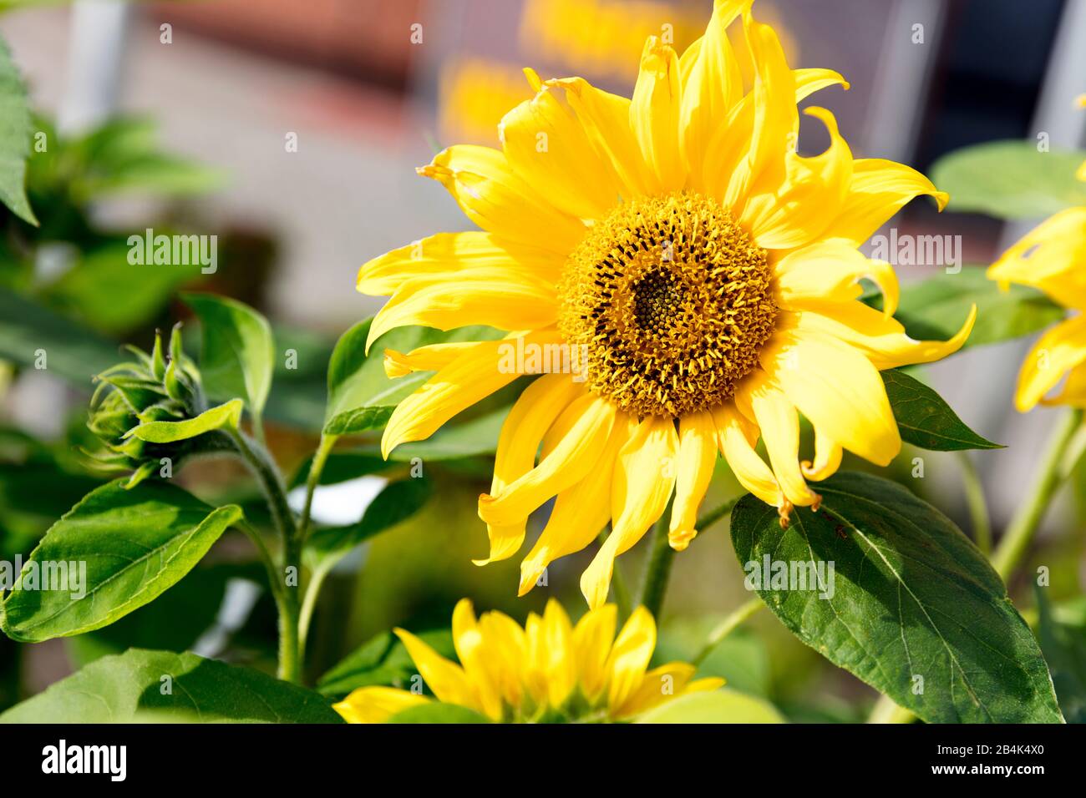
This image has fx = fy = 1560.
From where the picture was taken, the green leaf near (x=898, y=603) is about three hundred fifty-seven millimetres away.
From where the picture was taken, the green stem near (x=289, y=552) is about four hundred four millimetres away.
Going straight from the yellow petal near (x=457, y=260) to the sunflower near (x=538, y=670) covers one hundred eight millimetres.
The green stem near (x=289, y=552) and the brown disk floret near (x=668, y=304) sit about one hundred seventeen millimetres from each other.
Between the green leaf near (x=898, y=603) and pixel (x=974, y=178), the distance is two hundred eleven millimetres.
